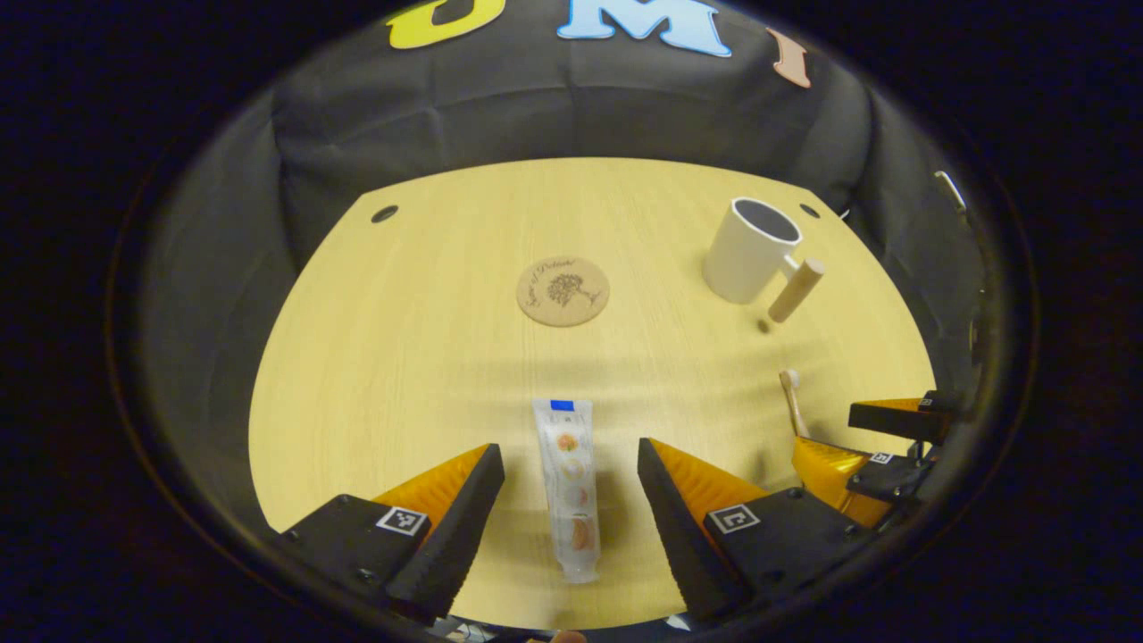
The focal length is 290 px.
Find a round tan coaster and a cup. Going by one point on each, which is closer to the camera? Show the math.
Round tan coaster: at (565, 288), depth ≈ 28.8 cm
Cup: at (760, 235), depth ≈ 20.2 cm
Comparison: 20.2 < 28.8
Answer: cup
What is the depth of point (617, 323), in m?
0.27
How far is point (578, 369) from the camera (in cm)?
24.0
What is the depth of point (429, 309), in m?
0.28
